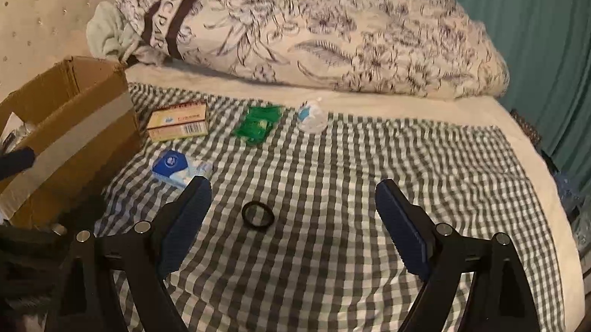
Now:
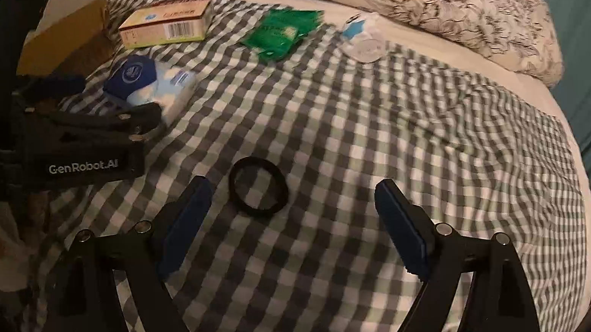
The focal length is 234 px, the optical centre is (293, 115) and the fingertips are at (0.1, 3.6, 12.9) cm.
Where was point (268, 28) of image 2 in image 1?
[249, 123]
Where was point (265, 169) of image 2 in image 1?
[260, 206]
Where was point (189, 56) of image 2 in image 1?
[201, 146]
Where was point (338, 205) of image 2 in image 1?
[302, 220]
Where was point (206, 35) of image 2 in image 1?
[208, 130]
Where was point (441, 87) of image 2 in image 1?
[373, 138]
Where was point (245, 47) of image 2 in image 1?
[236, 136]
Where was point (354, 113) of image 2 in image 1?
[307, 169]
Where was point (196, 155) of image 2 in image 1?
[221, 204]
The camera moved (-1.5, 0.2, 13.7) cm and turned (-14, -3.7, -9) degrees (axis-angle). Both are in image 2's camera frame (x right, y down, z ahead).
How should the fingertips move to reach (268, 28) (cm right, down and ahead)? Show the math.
Same point in image 1: (249, 123)
Lens distortion: too large to triangulate
Depth: about 22.5 cm
Right of the camera: about -2.5 cm
Down from the camera: about -8.8 cm
From the fingertips = (right, down, depth) - fingertips = (-2.5, -8.8, 22.5) - (0.1, 3.6, 12.9) = (-2.6, -12.4, 9.6) cm
Between the fingers? no
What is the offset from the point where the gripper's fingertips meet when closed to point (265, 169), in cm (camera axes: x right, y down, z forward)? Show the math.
Same point in image 1: (260, 206)
Lens distortion: too large to triangulate
Depth: about 14.8 cm
Right of the camera = (x - centre x) * depth / focal length = (265 - 293) * 14.8 / 234 = -1.8 cm
Down from the camera = (y - centre y) * depth / focal length = (169 - 115) * 14.8 / 234 = 3.4 cm
From the fingertips = (right, down, depth) - fingertips = (-1.8, 3.4, 14.8) - (0.1, 3.6, 12.9) = (-1.9, -0.2, 1.9) cm
Between the fingers? no
